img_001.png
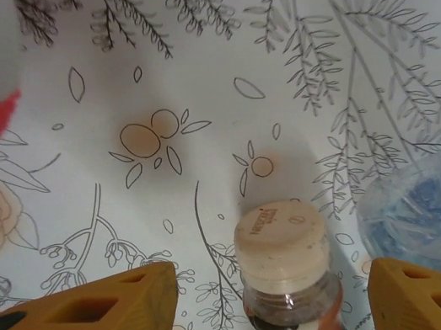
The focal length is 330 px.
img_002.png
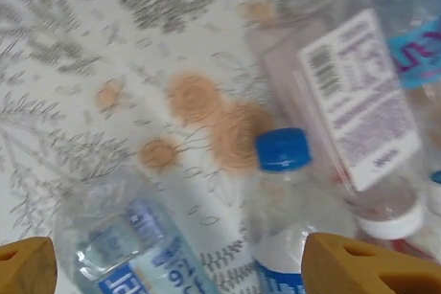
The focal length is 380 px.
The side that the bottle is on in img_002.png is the left.
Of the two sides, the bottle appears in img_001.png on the right.
